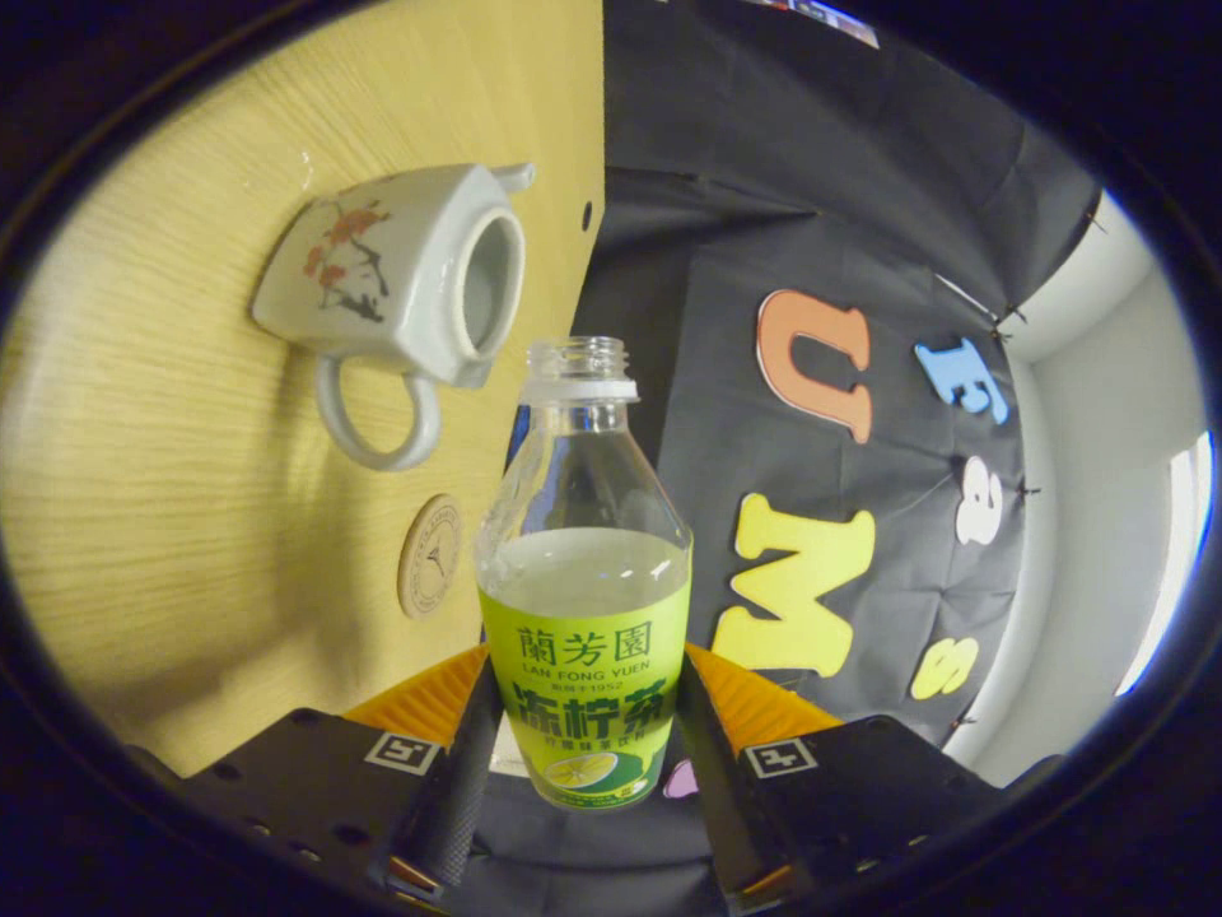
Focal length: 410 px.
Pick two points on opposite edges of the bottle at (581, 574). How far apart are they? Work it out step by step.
True size ≈ 5.6 cm
Edges: (477, 574), (690, 574)
Size in pixels = 690 − 477 = 213 px
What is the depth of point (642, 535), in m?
0.100
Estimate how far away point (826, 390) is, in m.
0.721
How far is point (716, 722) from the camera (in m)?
0.082
